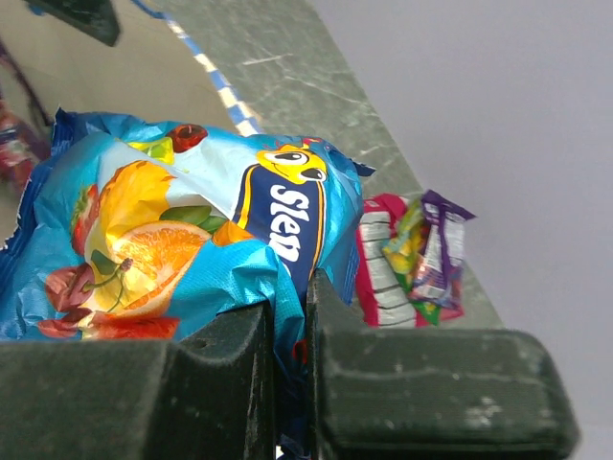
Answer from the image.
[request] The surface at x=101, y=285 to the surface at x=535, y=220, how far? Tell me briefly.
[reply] Approximately 67.0 cm.
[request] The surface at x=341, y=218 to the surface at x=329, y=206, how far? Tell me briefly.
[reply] Approximately 0.7 cm.
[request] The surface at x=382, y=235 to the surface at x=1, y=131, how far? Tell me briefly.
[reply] Approximately 45.5 cm.
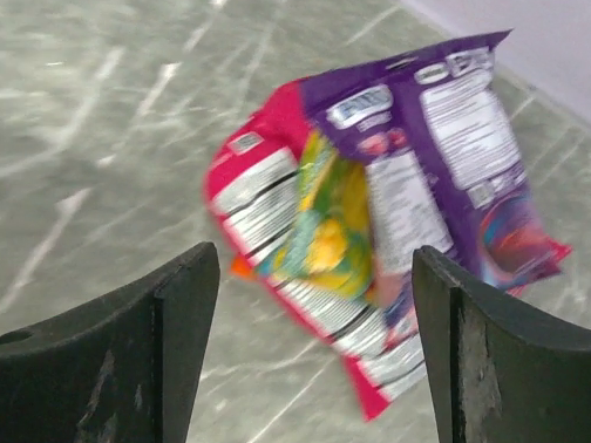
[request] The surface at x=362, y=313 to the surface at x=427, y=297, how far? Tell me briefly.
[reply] Approximately 16.9 cm.
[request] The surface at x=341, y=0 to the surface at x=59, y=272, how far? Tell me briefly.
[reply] Approximately 30.7 cm.
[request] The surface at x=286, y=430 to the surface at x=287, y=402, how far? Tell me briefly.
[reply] Approximately 2.0 cm.
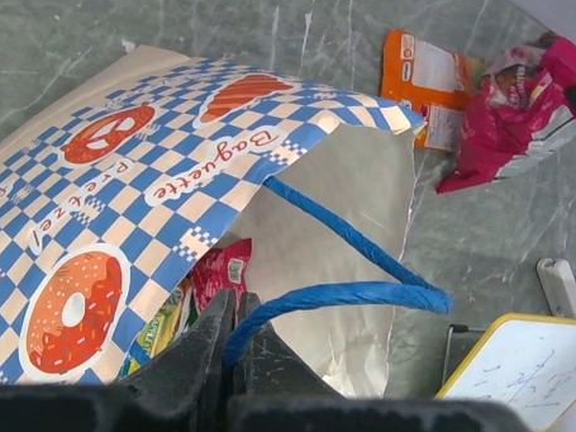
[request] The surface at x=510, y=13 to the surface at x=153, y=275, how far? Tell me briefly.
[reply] Approximately 74.6 cm.
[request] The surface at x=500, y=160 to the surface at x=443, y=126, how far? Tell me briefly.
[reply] Approximately 8.6 cm.
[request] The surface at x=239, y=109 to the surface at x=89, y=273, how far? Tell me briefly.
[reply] Approximately 9.9 cm.
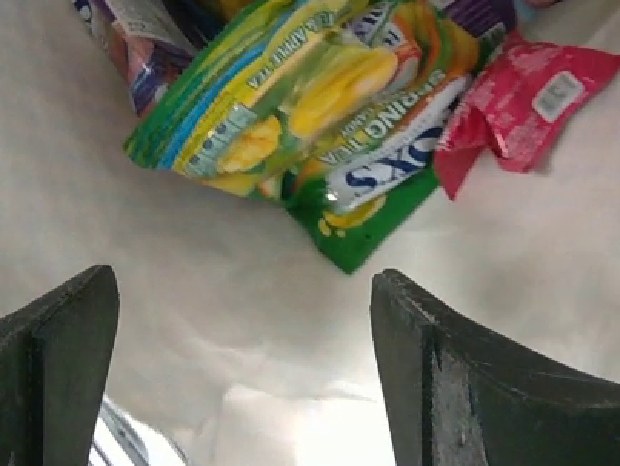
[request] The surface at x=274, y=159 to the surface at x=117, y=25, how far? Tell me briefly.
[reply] Approximately 8.9 cm.
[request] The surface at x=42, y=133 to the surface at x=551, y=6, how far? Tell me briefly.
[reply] Approximately 24.6 cm.
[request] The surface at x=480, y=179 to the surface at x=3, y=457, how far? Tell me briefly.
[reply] Approximately 24.0 cm.
